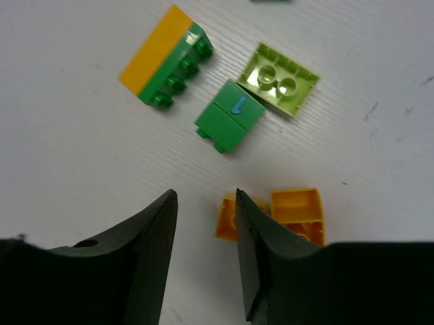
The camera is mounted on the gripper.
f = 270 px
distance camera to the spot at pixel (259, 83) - 183 millimetres
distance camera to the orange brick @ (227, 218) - 198 millimetres
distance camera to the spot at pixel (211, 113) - 179 millimetres
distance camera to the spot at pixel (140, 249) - 76 millimetres
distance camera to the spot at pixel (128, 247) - 71 millimetres
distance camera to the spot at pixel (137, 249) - 73 millimetres
